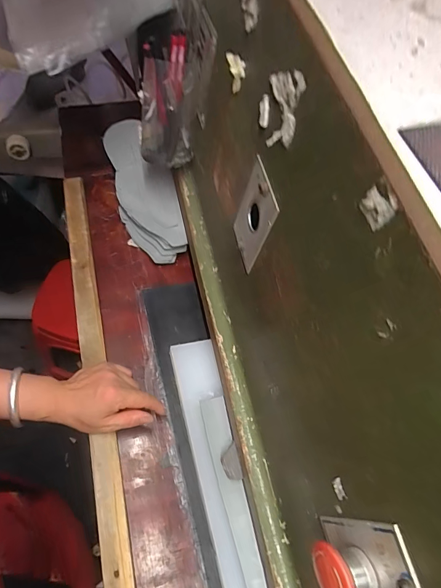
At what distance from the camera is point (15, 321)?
1259 millimetres

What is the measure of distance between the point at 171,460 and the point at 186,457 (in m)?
0.019

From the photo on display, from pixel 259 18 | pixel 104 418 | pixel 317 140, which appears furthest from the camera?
pixel 104 418

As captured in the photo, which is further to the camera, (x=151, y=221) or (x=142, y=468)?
(x=151, y=221)

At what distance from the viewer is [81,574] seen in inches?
22.54

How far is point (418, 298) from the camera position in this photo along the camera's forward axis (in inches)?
6.99

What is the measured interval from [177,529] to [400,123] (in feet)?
1.360

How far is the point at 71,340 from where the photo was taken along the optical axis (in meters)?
0.963

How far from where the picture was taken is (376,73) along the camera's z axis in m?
0.234

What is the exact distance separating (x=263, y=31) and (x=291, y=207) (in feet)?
0.452

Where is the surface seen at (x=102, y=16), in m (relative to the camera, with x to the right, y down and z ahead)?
(-0.154, -0.337, 0.468)

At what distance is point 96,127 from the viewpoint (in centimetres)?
66.8

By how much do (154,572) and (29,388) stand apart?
9.67 inches

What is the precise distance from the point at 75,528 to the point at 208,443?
1.589 feet

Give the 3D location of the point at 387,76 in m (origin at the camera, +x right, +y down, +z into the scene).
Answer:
(0.088, -0.118, 0.235)

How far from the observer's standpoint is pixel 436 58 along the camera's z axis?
254 millimetres

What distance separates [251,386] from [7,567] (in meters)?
0.339

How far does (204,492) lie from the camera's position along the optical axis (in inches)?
15.35

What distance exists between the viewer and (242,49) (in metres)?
0.337

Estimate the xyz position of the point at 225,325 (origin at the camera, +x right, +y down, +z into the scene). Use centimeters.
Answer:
(0.0, 4.4, 44.3)

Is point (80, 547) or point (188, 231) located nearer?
point (188, 231)

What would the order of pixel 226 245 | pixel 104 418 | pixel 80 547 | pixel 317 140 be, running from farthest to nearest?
pixel 80 547
pixel 226 245
pixel 104 418
pixel 317 140
